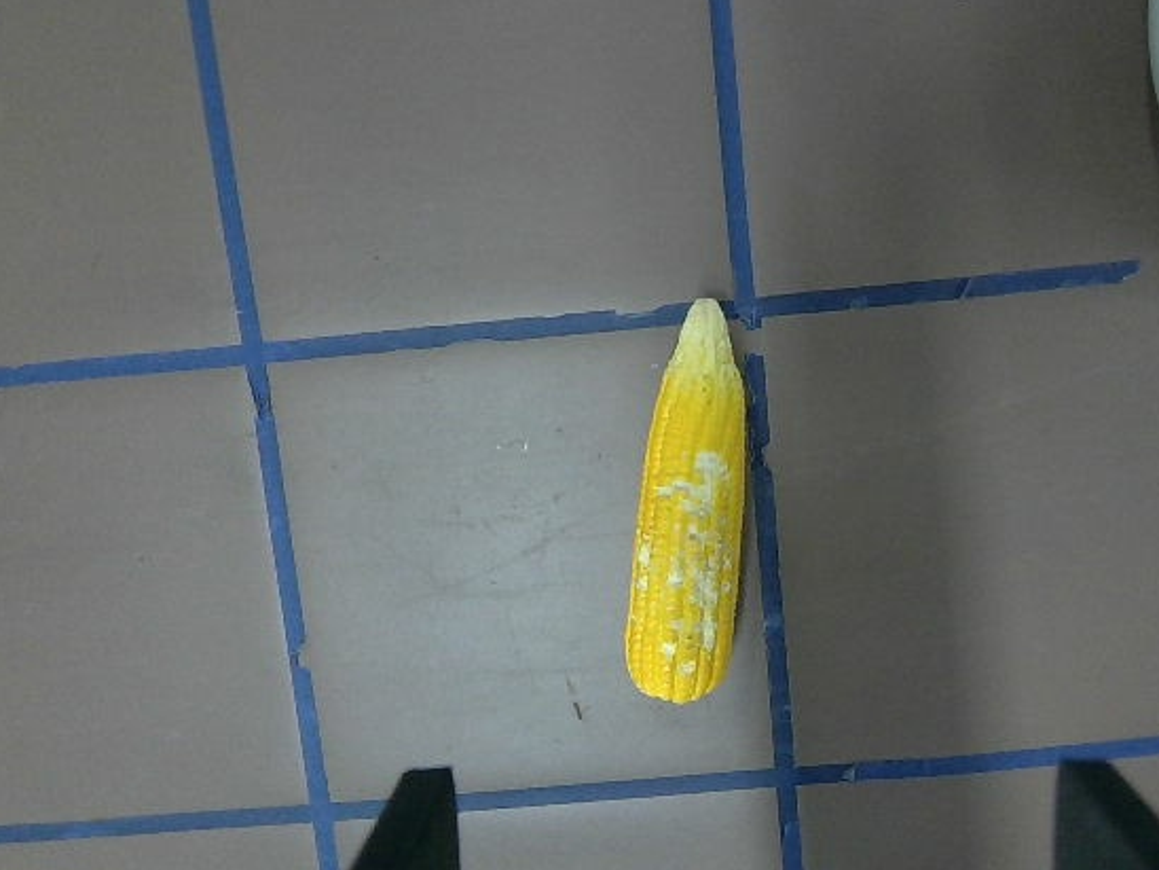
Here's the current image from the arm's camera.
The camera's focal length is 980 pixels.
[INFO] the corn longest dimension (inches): 7
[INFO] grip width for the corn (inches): 2
